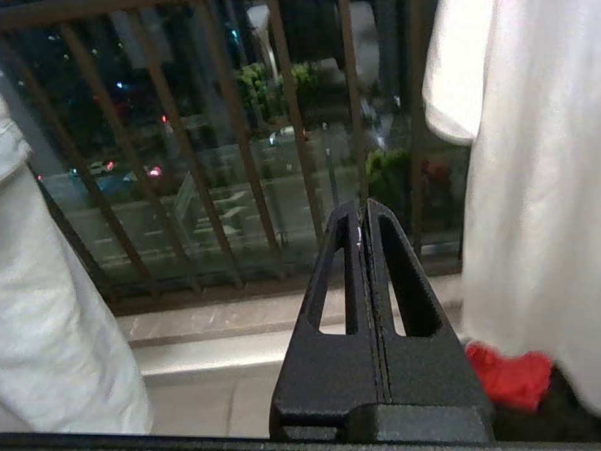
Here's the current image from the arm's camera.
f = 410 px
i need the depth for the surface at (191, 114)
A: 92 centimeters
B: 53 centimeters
A

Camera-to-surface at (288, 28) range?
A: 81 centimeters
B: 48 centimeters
A

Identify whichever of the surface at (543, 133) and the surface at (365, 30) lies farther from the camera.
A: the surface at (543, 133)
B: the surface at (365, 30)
B

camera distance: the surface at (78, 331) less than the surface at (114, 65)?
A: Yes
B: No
A

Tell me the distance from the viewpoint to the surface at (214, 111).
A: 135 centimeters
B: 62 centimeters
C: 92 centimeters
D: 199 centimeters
C

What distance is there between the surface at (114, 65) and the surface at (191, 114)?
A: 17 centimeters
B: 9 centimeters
A

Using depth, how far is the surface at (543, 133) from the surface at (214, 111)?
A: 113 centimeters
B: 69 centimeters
B

